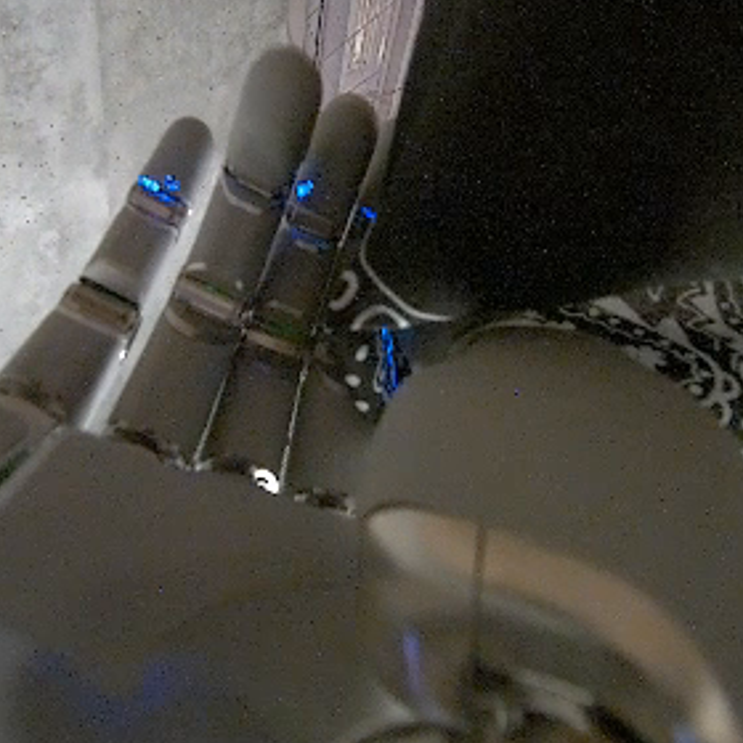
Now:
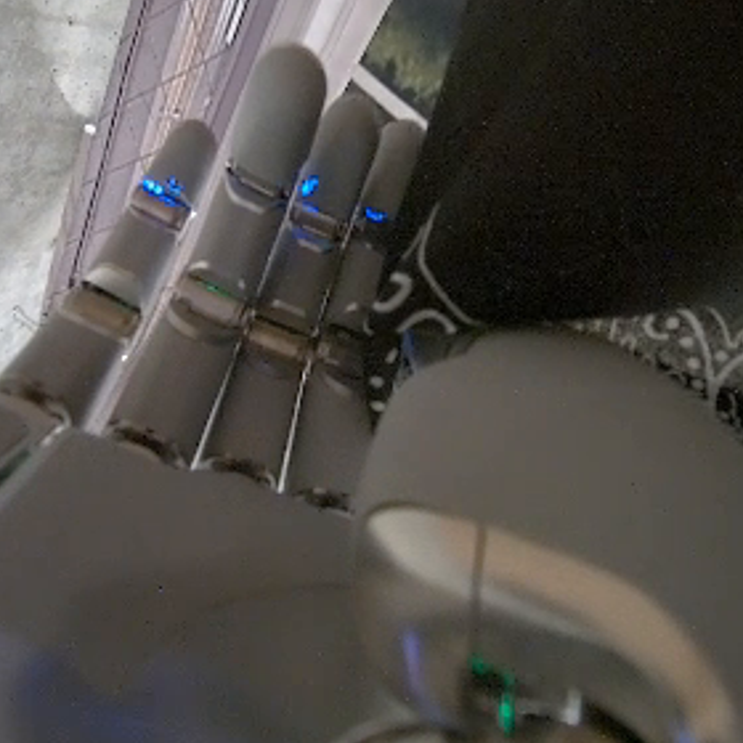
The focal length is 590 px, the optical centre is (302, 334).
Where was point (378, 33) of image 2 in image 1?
out of view
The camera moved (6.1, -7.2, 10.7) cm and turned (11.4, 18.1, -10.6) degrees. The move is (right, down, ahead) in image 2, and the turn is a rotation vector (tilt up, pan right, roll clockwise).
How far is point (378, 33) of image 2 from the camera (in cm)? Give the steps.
In image 1: out of view, so can't triangulate
Depth by eye ≈ 41.7 cm
